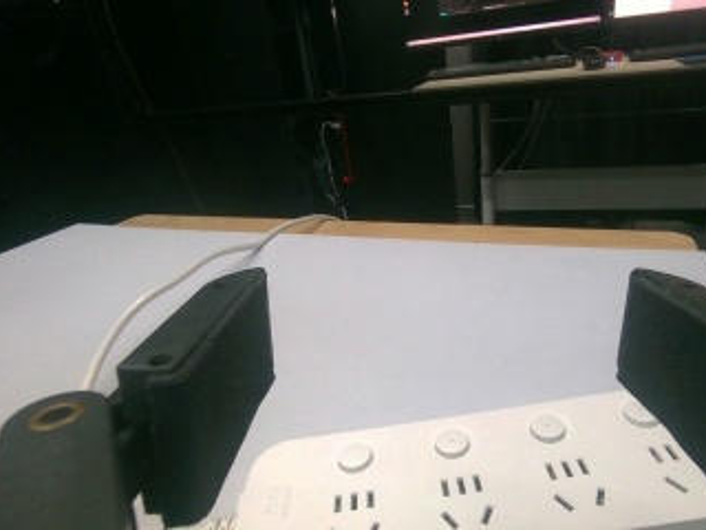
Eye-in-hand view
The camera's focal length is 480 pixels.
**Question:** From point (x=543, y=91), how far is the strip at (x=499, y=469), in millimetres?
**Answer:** Best guess: 1099 millimetres.

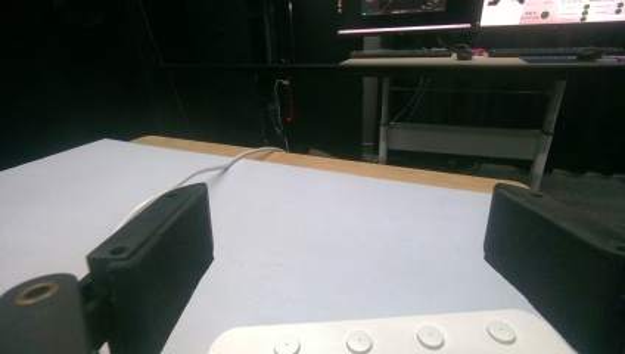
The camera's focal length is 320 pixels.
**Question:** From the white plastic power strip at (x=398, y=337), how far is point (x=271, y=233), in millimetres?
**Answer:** Best guess: 188 millimetres.

